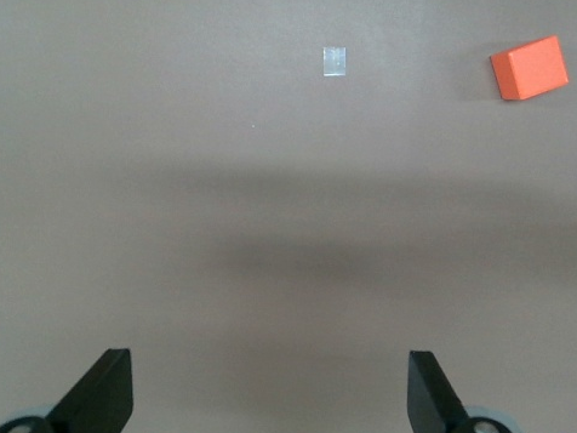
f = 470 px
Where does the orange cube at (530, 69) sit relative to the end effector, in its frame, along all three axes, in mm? 235 mm to the right, 147 mm up, 308 mm forward
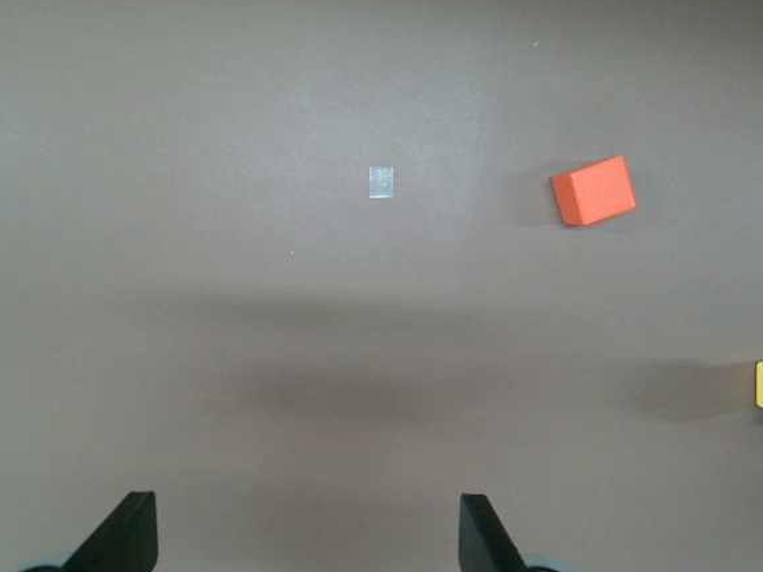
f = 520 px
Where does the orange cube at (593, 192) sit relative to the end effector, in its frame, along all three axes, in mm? 237 mm to the right, 142 mm up, 312 mm forward
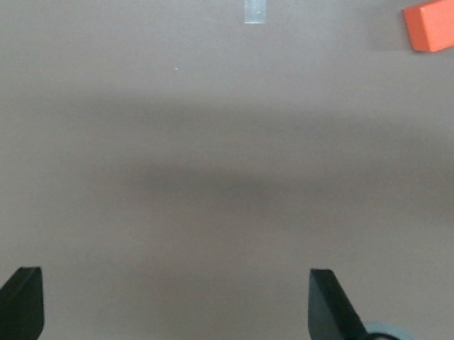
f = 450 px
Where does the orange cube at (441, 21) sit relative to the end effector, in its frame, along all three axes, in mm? 254 mm to the right, 124 mm up, 314 mm forward
